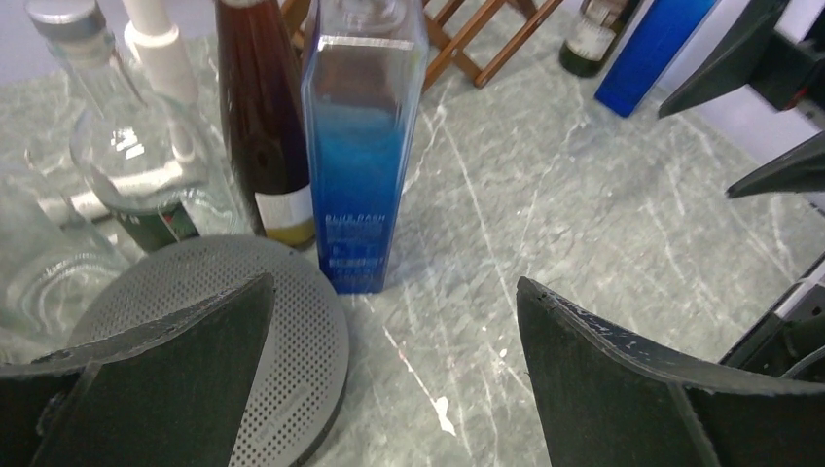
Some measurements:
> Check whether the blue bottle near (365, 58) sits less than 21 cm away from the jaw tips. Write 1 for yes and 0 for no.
1
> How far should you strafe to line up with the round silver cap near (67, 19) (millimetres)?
Around 175 mm to the left.
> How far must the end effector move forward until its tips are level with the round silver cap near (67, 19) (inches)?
5.6 in.
